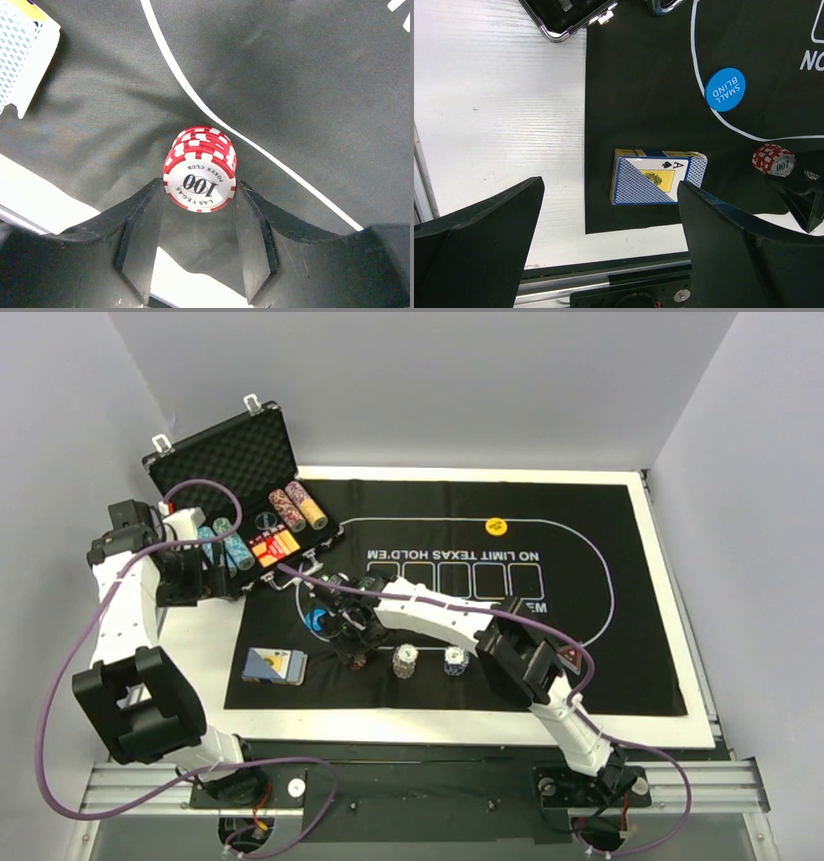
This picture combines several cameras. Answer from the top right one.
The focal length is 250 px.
**What is the depth value of the blue-backed card deck at pixel (658, 186)?**
30.7cm

**How wide do my fingers need to spread to hold the blue SMALL BLIND button at pixel (725, 88)?**
5.1cm

**how far is it the blue SMALL BLIND button at pixel (725, 88) to the blue-backed card deck at pixel (658, 186)**
13.8cm

